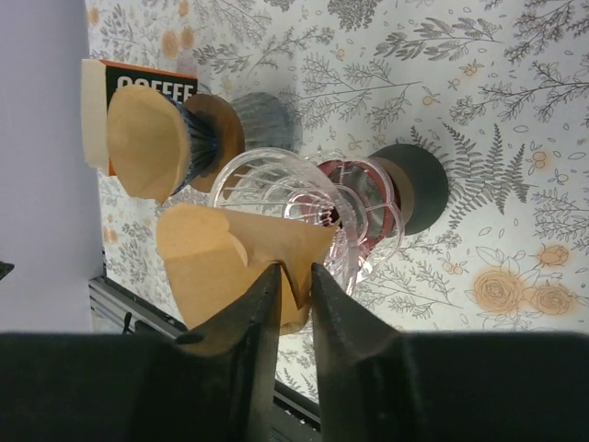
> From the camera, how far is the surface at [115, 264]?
760 mm
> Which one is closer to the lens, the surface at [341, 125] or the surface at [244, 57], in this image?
The surface at [341, 125]
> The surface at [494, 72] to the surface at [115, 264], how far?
750 mm
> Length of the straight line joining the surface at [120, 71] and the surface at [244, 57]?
149 mm
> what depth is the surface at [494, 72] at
300 mm
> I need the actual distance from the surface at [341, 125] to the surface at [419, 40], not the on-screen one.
109 mm
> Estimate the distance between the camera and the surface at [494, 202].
319 mm
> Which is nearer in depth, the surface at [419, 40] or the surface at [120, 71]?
The surface at [419, 40]
